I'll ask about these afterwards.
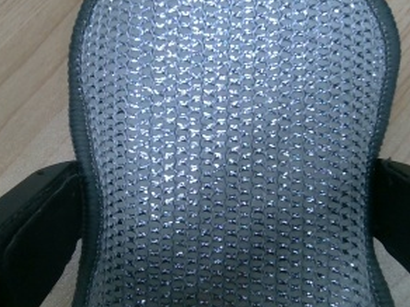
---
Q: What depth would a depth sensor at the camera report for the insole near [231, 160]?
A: Roughly 3.1 inches
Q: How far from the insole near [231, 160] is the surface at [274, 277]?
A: Roughly 1.2 inches
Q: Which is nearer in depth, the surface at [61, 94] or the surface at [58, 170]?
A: The surface at [58, 170]
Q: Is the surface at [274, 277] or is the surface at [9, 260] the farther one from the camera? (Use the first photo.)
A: The surface at [274, 277]
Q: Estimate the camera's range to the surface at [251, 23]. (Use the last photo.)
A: Roughly 3.1 inches
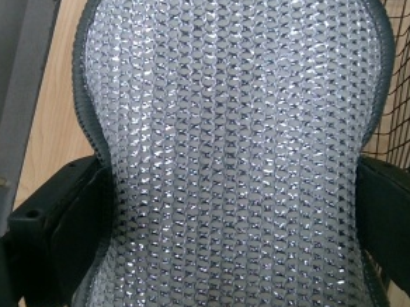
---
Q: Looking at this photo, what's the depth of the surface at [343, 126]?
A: Roughly 3.3 inches
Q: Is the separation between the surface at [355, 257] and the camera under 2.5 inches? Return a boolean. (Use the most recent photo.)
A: False
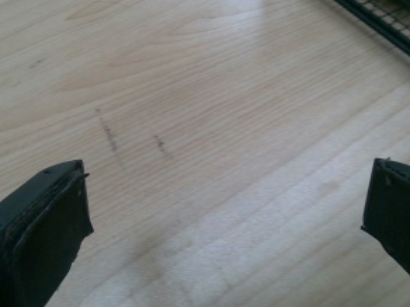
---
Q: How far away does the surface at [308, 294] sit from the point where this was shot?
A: Roughly 4.6 inches
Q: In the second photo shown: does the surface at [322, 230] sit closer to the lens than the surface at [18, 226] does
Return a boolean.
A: False
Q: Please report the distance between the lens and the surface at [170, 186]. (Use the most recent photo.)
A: Roughly 5.5 inches
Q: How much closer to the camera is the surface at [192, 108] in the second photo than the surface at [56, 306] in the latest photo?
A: 1.5 inches
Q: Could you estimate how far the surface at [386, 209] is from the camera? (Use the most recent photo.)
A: Roughly 3.4 inches
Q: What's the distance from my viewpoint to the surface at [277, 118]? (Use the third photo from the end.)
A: Roughly 3.1 inches
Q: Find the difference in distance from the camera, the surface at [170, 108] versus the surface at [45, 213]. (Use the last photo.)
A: Roughly 3.6 inches
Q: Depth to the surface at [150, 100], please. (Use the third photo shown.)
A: Roughly 6.4 inches
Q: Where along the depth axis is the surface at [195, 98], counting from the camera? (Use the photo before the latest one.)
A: Roughly 3.2 inches
